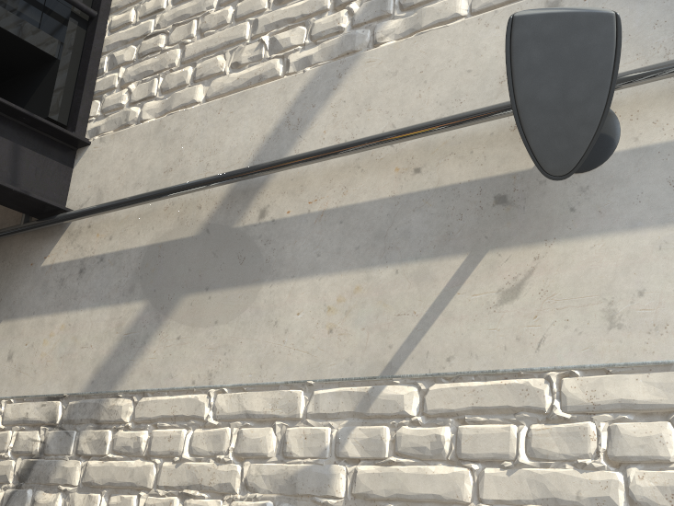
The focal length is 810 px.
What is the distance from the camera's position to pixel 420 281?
1630 millimetres

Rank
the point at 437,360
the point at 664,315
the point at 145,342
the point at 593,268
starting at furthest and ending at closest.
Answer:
the point at 145,342
the point at 437,360
the point at 593,268
the point at 664,315

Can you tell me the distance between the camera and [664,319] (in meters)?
1.33

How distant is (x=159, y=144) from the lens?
228 cm

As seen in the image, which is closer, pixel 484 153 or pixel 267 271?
pixel 484 153

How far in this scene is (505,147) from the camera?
1604 millimetres

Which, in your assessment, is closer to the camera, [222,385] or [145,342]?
[222,385]

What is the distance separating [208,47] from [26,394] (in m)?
1.09

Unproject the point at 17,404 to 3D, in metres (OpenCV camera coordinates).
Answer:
(-0.89, 0.42, 2.31)

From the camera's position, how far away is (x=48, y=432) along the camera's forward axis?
86.2 inches

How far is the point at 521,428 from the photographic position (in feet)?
4.67

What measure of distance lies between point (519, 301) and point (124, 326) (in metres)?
1.10

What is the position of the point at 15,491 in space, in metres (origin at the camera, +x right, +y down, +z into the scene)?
(-0.85, 0.63, 2.20)

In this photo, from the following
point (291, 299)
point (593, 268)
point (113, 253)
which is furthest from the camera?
point (113, 253)

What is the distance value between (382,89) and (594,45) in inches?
26.5

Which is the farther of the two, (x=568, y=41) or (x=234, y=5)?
(x=234, y=5)

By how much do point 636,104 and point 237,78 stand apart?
42.9 inches

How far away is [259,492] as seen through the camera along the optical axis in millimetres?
1717

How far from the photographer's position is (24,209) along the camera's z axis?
2400mm

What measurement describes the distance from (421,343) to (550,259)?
30cm

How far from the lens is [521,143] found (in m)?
1.58

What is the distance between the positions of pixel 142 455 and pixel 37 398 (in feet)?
1.58

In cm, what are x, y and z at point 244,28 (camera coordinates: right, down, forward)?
(-25, -62, 222)
